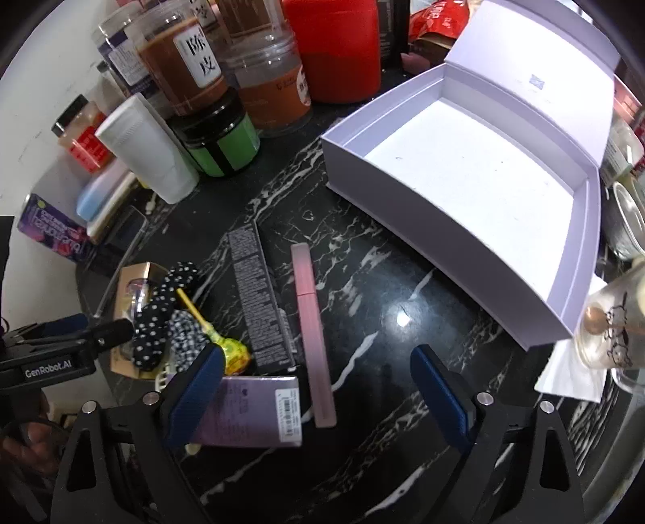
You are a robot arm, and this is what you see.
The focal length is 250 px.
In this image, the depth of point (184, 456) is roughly 0.151 m.
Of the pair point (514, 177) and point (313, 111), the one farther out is point (313, 111).
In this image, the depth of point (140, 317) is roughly 0.151 m.
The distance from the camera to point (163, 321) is 0.161 m.
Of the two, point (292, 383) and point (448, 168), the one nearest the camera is point (292, 383).
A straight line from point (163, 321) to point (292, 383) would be 0.108 m long.
